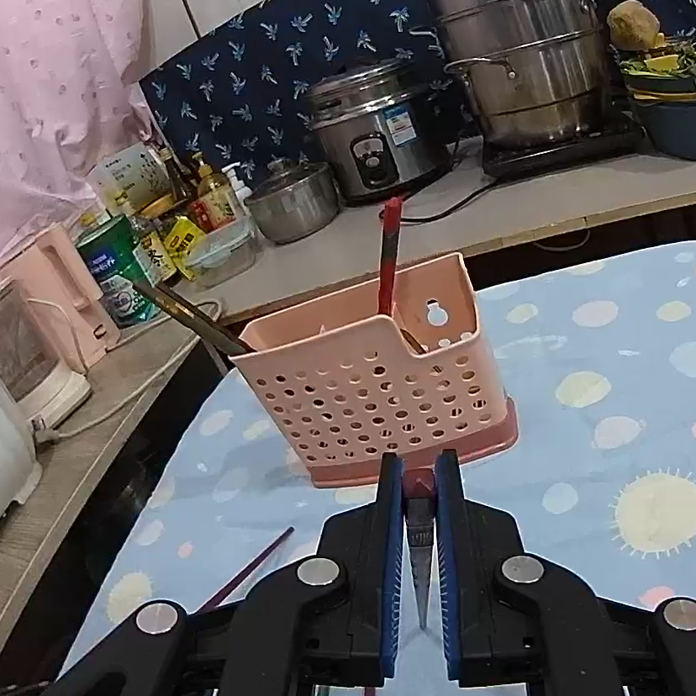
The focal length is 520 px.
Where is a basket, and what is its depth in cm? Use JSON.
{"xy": [335, 373], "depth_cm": 37.0}
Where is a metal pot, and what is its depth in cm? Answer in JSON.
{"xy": [293, 203], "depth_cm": 95.5}
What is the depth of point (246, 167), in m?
1.32
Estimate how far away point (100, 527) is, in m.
0.64
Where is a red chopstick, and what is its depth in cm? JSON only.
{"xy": [233, 582], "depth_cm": 37.7}
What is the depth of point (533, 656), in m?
0.06
